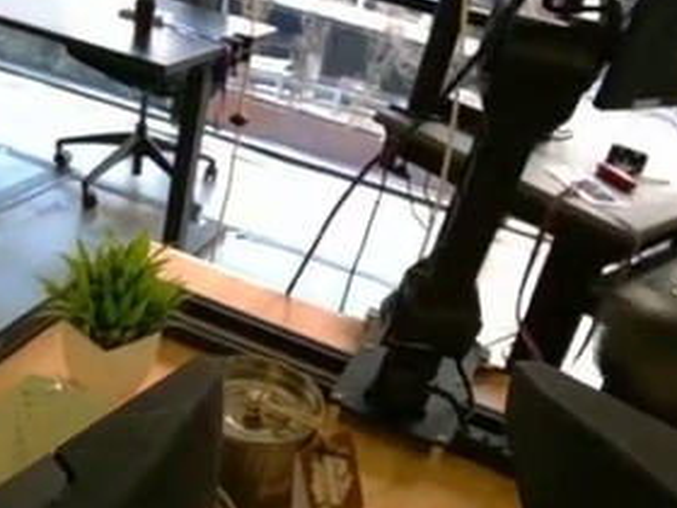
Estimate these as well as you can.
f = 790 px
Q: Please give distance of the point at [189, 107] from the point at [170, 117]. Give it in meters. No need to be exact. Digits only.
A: 1.0
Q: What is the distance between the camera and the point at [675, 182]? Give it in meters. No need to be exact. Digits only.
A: 1.3
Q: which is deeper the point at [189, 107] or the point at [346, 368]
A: point at [189, 107]
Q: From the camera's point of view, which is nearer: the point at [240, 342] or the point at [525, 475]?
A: point at [525, 475]
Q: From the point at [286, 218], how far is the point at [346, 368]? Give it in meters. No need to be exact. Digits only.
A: 2.4
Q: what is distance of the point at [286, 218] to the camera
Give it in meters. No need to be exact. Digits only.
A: 3.2
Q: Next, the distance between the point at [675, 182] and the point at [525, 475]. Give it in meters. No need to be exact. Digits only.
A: 1.3
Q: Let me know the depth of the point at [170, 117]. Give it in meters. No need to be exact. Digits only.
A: 3.3
